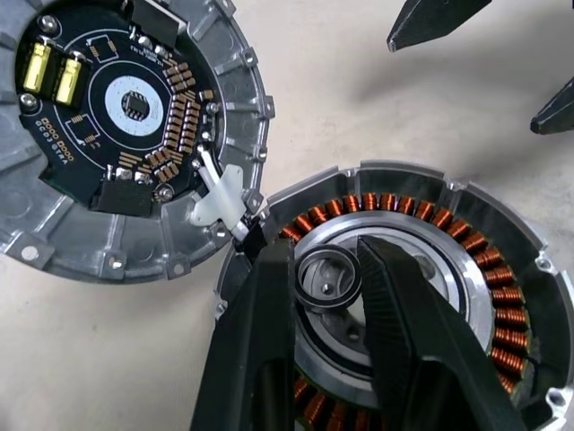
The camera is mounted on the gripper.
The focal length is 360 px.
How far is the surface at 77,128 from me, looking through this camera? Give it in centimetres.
8.3
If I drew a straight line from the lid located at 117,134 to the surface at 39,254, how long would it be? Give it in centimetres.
3.5
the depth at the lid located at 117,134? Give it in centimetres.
9.0
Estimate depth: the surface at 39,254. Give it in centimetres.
7.3
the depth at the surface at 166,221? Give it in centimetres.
9.7
